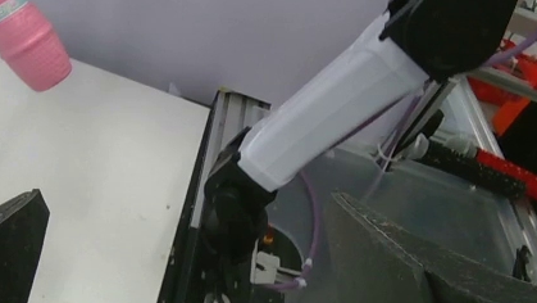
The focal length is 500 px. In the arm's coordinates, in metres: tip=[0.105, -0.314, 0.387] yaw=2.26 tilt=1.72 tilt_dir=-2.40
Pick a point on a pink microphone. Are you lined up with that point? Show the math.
Pink microphone: at (24, 39)
Where the gripper would land if it went straight down: below the picture
Error right in the picture ≈ -0.094 m
Error up in the picture ≈ 0.205 m
Picture right, in the arm's axes = (cos(yaw), sin(yaw)) = (cos(2.26), sin(2.26)) = (-0.636, 0.772)
Picture up, in the arm's axes = (-sin(yaw), cos(yaw)) = (-0.772, -0.636)
Move = error right × picture right + error up × picture up = -0.094 × (-0.636, 0.772) + 0.205 × (-0.772, -0.636) = (-0.098, -0.203) m
Goal = tip + move = (0.105, -0.314) + (-0.098, -0.203) = (0.007, -0.517) m
Distance to move = √((-0.098)² + (-0.203)²) = 0.225 m
Lined up (within 0.02 m)? 0.225 ≥ 0.02, so no
